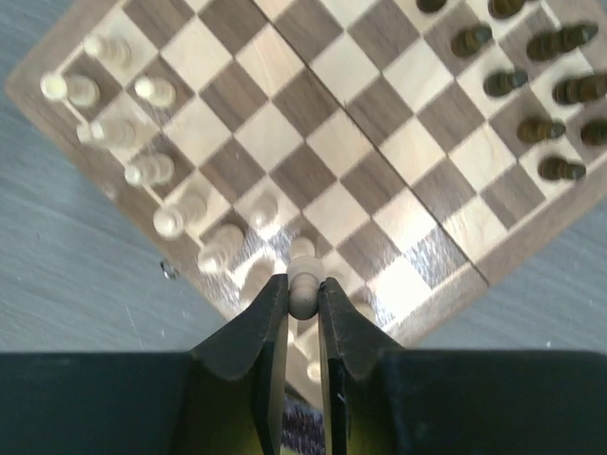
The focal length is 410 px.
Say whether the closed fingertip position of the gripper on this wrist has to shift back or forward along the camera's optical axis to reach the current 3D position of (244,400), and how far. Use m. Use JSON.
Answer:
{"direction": "back", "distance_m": 0.099}

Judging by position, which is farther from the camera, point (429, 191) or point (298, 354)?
point (298, 354)

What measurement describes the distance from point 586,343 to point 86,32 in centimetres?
38.7

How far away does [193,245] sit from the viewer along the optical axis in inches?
10.20

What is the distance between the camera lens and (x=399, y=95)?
0.772ft

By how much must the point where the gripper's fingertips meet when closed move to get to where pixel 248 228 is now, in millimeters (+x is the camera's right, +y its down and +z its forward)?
(-34, -19, 106)

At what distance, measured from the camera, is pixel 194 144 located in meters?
0.245

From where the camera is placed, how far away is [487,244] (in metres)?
0.252

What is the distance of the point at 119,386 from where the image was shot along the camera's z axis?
32 millimetres

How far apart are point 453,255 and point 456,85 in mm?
101

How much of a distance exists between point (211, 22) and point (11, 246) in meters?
0.208

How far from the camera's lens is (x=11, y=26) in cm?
25.8

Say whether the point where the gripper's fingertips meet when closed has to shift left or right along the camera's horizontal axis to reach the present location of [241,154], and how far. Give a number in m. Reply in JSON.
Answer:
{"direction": "left", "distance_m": 0.036}

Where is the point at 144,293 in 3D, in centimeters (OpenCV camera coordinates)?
(-11.3, 4.7, 29.3)

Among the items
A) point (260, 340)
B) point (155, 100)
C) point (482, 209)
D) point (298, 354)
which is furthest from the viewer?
point (298, 354)

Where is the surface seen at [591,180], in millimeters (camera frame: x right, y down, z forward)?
(174, -28, 242)

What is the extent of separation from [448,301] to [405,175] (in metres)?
0.086

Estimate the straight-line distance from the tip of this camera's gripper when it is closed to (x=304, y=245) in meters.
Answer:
0.099

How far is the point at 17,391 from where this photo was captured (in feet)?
0.104

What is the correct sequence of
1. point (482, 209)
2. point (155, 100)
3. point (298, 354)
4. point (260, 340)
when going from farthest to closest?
point (298, 354), point (482, 209), point (155, 100), point (260, 340)

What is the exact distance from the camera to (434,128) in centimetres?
23.8

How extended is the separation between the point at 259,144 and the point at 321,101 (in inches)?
1.73

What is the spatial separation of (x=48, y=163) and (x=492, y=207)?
288mm

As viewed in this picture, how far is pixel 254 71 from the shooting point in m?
0.235

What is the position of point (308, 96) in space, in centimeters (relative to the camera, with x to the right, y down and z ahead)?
(0.3, -7.6, 23.7)

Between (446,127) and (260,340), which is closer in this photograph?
(260,340)
